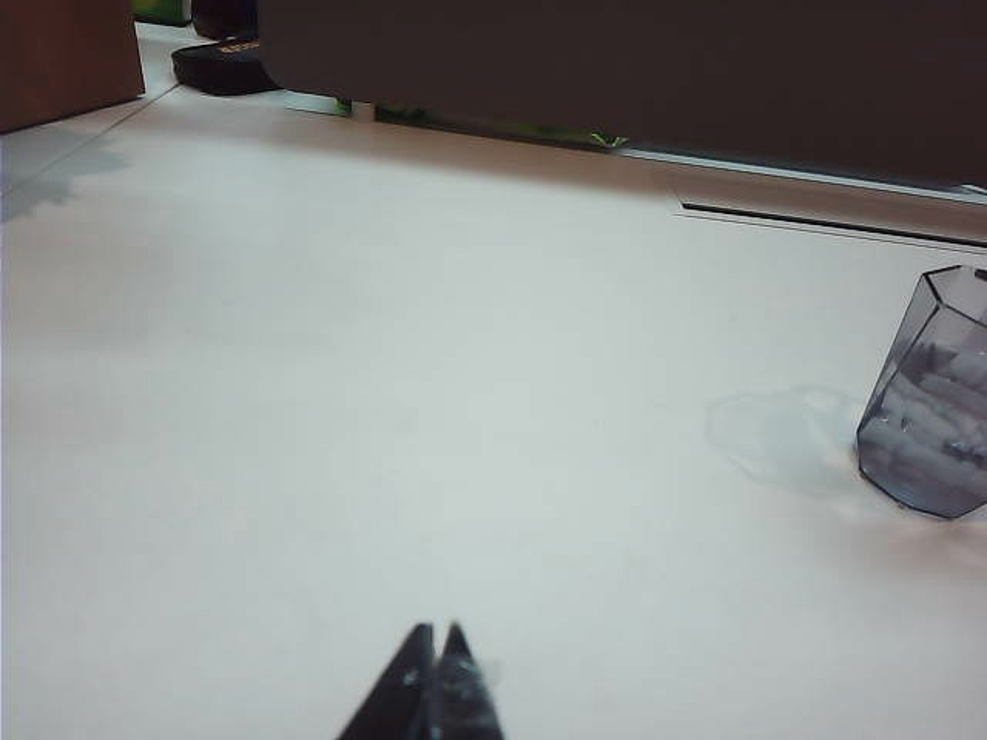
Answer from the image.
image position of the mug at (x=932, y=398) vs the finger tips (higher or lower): Higher
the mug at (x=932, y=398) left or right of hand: Right
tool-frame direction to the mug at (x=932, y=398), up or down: Down
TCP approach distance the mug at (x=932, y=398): 21 centimeters
